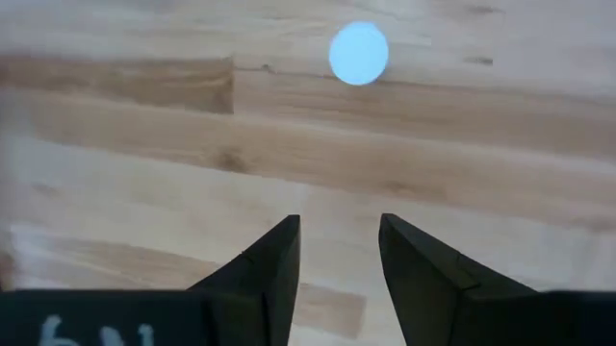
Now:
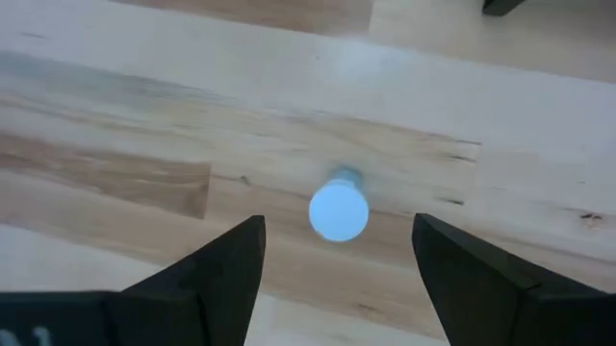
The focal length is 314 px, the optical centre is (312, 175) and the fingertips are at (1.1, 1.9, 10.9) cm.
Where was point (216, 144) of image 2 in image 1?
[234, 36]
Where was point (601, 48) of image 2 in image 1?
out of view
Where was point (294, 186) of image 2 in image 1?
[316, 67]
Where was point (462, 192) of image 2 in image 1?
[489, 51]
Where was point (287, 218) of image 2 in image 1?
[312, 102]
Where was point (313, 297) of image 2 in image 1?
[344, 180]
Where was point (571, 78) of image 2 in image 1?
out of view
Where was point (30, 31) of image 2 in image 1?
out of view
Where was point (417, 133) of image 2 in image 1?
out of view
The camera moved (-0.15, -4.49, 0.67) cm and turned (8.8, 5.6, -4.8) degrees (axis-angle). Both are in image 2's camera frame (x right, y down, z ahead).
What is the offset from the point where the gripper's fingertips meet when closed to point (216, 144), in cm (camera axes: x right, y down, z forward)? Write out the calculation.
In image 1: (234, 36)
Lens distortion: small
With the camera's turn undone = (234, 36) rotated by (-8.8, -5.6, 4.8) degrees = (216, 81)
Parallax in y = 81 - 144 = -63 px
Pixels from centre = 81 - 175 = -94 px
Depth = (focal length · move down - pixels from centre · move ahead) / parallax = (314 · (-4.49) - (-94) · 0.67) / (-63) = (-1409.86 - (-62.98)) / (-63) = -1346.88 / (-63) = 21.4 cm
Right of the camera = (x - centre x) · depth / focal length = (216 - 312) · 21.4 / 314 = -6.5 cm
Down from the camera = (y - centre y) · depth / focal length = (144 - 175) · 21.4 / 314 = -2.1 cm
From the fingertips = (right, down, depth) - fingertips = (-6.5, -2.1, 21.4) - (1.1, 1.9, 10.9) = (-7.6, -4.0, 10.5) cm
Would closing now pinch that exact spot? no
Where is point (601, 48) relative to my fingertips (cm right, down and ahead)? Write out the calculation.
In image 1: out of view, so can't triangulate
Depth ≈ 16.1 cm
Right of the camera = (x - centre x) · depth / focal length = (601 - 312) · 16.1 / 314 = 14.8 cm
Down from the camera = (y - centre y) · depth / focal length = (48 - 175) · 16.1 / 314 = -6.5 cm
From the fingertips = (right, down, depth) - fingertips = (14.8, -6.5, 16.1) - (1.1, 1.9, 10.9) = (13.7, -8.4, 5.2) cm
Would closing now pinch that exact spot? no
